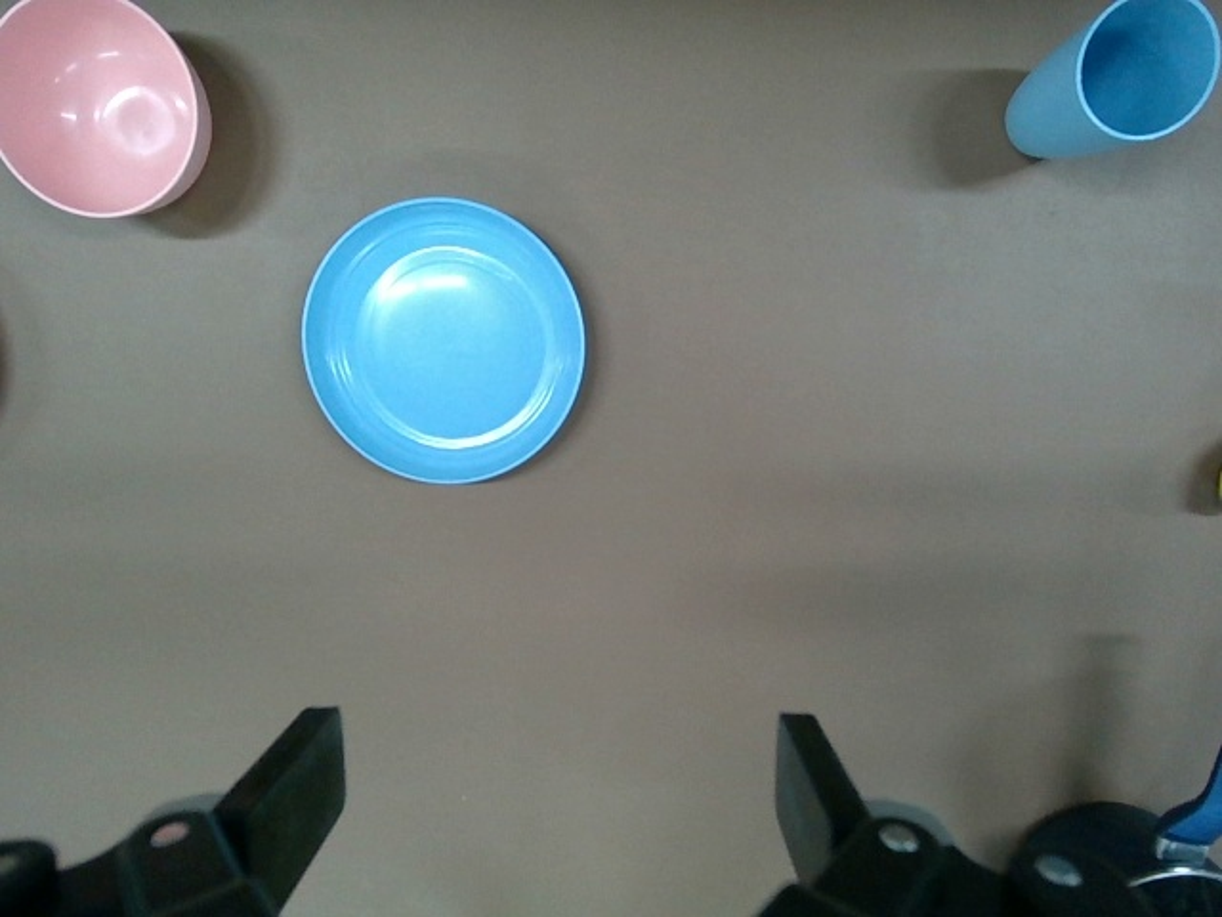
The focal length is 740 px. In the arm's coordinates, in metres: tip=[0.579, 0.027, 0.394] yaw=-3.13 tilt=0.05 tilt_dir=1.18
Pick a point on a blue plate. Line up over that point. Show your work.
Blue plate: at (443, 335)
Spot straight below the gripper: (605, 458)
Offset right in the picture: about -0.116 m
Offset up in the picture: about 0.092 m
Picture right, in the arm's axes = (cos(yaw), sin(yaw)) = (cos(-3.13), sin(-3.13)) = (-1.000, -0.012)
Picture up, in the arm's axes = (-sin(yaw), cos(yaw)) = (0.012, -1.000)
Move = offset right * picture right + offset up * picture up = -0.116 * (-1.000, -0.012) + 0.092 * (0.012, -1.000) = (0.117, -0.091) m
Goal = tip + move = (0.579, 0.027) + (0.117, -0.091) = (0.696, -0.064) m
Distance to move = sqrt(0.117^2 + (-0.091)^2) = 0.148 m
Lined up before the move (within 0.02 m)? 0.148 >= 0.02, so no
